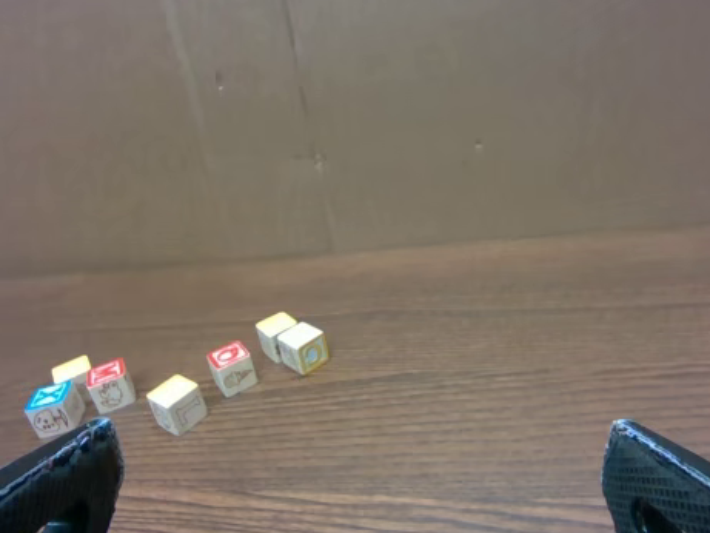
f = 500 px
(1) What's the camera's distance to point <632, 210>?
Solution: roughly 0.559m
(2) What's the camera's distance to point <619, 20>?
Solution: roughly 0.483m
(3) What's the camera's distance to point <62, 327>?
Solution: roughly 0.591m
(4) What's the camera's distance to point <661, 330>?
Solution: roughly 0.396m
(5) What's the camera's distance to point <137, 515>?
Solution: roughly 0.322m
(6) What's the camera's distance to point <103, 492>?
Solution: roughly 0.090m
